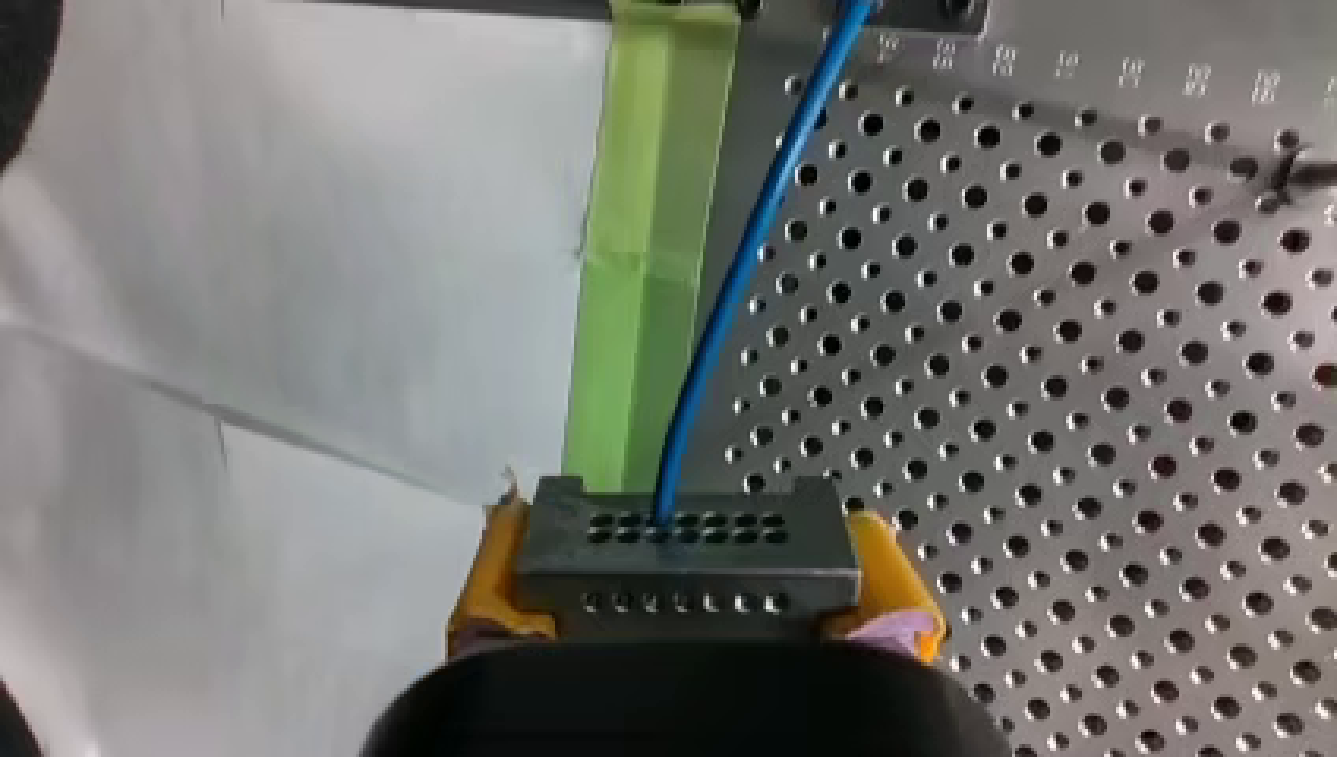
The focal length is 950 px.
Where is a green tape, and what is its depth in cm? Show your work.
Pixel: (644, 238)
Opposite edges: (581, 236), (700, 252)
Apparent size = sqrt((700 - 581)^2 + (252 - 236)^2) = 120 px
Real size: about 5.0 cm
Depth = focal length * real size / apparent size = 950 * 5.0 / 120 = 39.6 cm
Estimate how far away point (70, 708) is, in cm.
57.1
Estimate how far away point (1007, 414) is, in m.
0.344
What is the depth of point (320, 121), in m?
0.417
